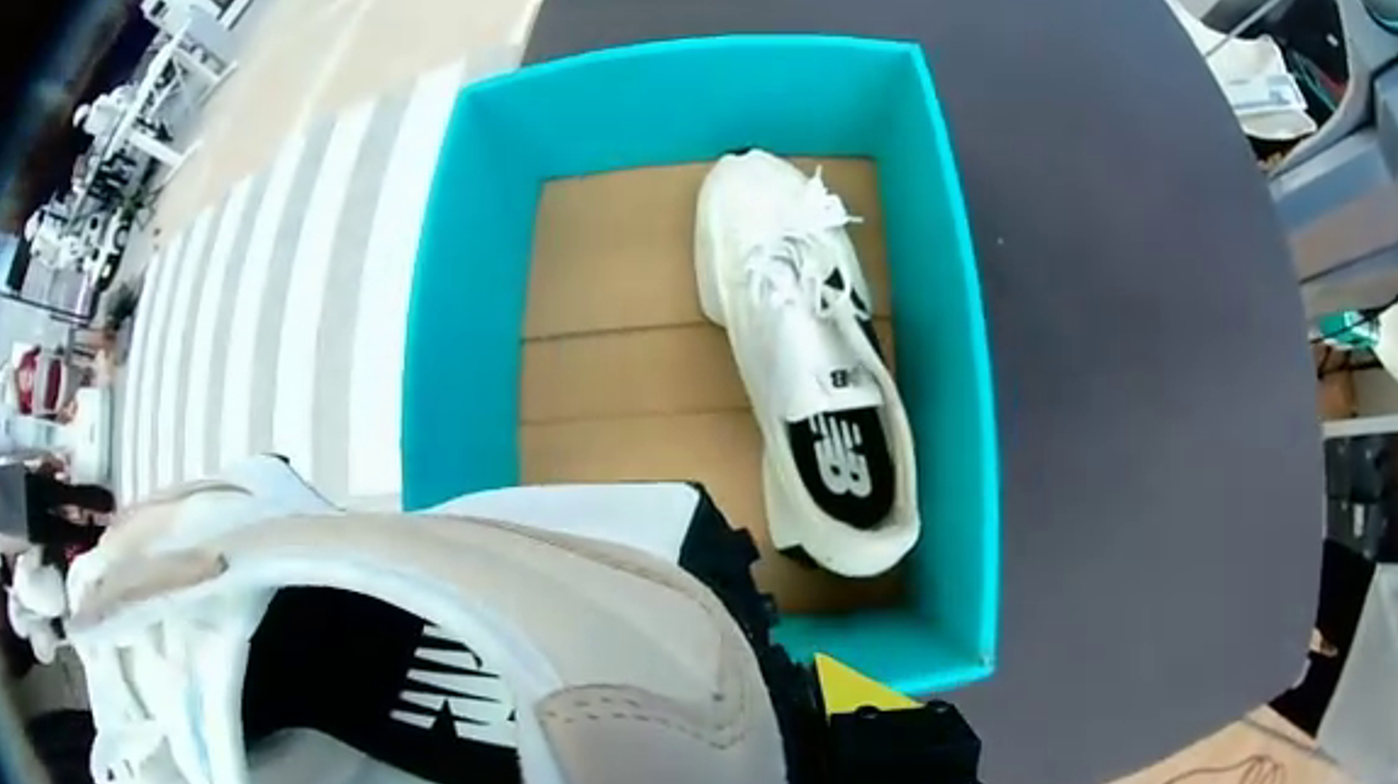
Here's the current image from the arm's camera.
Is the shoe near (783, 283) narrower than 1 in or not?
=> No.
In the picture, would the shoebox near (566, 361) be moved right or left to get to the shoe near (783, 283)?
=> Right.
The shoebox near (566, 361) is fixed in place; which horizontal direction should the white logo near (841, 466) be shifted to reach it?
=> Left.
